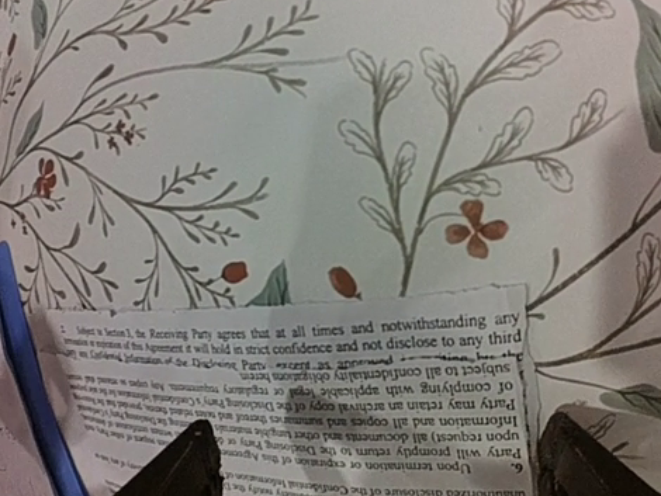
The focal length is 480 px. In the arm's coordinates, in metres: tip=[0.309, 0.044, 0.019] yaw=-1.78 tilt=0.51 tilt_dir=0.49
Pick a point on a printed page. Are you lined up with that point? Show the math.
Printed page: pixel (366, 419)
Where the gripper would land: (399, 416)
Offset right in the picture ≈ -0.009 m
Offset up in the picture ≈ -0.002 m
Picture right, in the arm's axes = (cos(yaw), sin(yaw)) = (cos(-1.78), sin(-1.78)) = (-0.208, -0.978)
Picture up, in the arm's axes = (-sin(yaw), cos(yaw)) = (0.978, -0.208)
Move = offset right · picture right + offset up · picture up = -0.009 · (-0.208, -0.978) + (-0.002) · (0.978, -0.208) = (0.000, 0.009) m
Goal = tip + move = (0.309, 0.044) + (0.000, 0.009) = (0.309, 0.053) m
Distance to move = √(0.000² + 0.009²) = 0.009 m
Lined up (within 0.02 m)? 0.009 < 0.02, so yes
